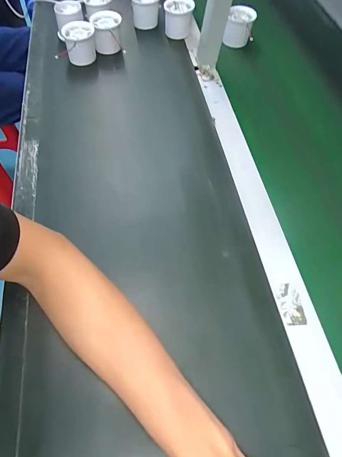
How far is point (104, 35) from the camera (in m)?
0.553
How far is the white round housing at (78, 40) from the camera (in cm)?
56.4
